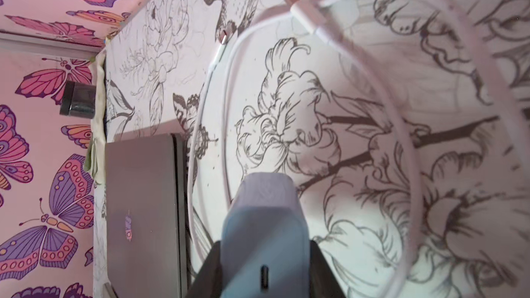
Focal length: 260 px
Input: Using the camera on my hand, how far up or down is the charger at column 265, row 235 from where I point? Measure in cm.
Output: Up by 2.0 cm
